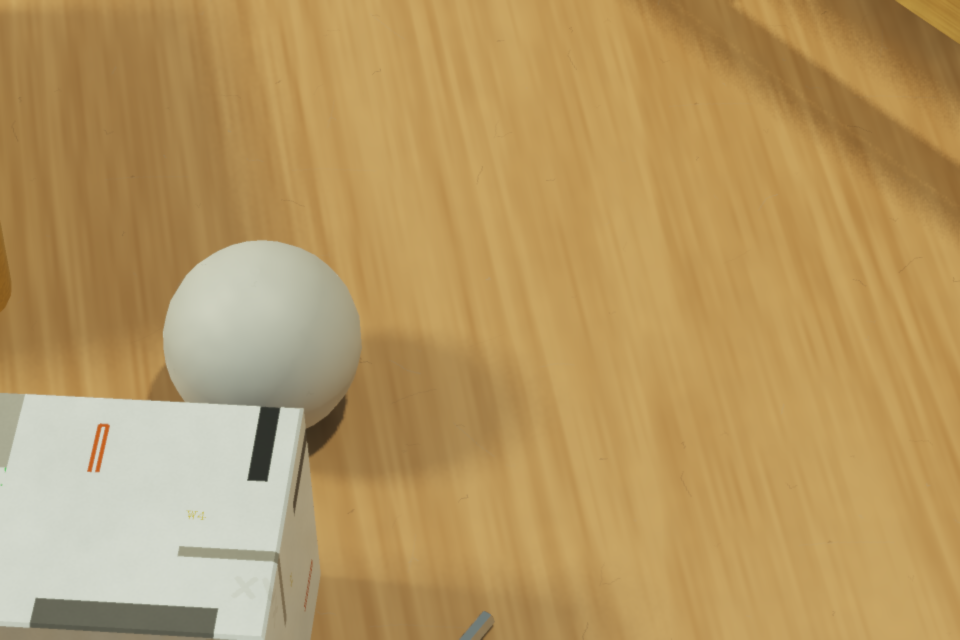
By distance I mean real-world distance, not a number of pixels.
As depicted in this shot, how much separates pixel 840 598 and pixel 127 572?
7.54 inches

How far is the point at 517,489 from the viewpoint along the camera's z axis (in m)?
0.809

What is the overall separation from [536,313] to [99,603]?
0.640 feet

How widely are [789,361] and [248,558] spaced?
0.195m

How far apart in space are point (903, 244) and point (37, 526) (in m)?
0.280

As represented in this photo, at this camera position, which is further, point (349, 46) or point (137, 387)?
point (349, 46)

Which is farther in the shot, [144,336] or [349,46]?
[349,46]

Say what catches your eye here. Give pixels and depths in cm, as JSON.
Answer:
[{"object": "ball", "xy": [263, 331], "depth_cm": 78.5}]

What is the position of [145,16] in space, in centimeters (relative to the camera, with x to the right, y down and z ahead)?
(-10.4, -9.5, 94.1)

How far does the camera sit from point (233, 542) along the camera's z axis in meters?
0.713

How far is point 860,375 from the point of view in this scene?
83.3 centimetres

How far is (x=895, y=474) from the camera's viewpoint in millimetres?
809

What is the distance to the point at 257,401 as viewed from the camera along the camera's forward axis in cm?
79.0

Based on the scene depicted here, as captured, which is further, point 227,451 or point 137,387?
point 137,387

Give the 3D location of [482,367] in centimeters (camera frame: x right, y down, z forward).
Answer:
(0.1, 1.3, 83.9)

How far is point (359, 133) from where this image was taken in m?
0.903

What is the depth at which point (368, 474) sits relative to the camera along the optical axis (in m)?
0.814

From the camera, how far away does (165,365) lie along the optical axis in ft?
2.763
